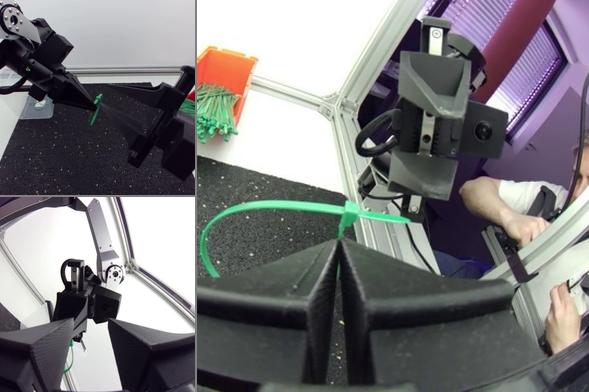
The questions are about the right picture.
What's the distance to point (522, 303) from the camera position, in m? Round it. It's about 0.57 meters away.
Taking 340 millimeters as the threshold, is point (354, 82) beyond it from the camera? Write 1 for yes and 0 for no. 1
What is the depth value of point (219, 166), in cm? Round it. It's about 35 centimeters away.
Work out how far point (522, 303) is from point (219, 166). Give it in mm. Straight line: 787 millimeters.
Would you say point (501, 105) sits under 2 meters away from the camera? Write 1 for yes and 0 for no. 0
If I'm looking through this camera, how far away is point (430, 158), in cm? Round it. Close to 19 centimeters.
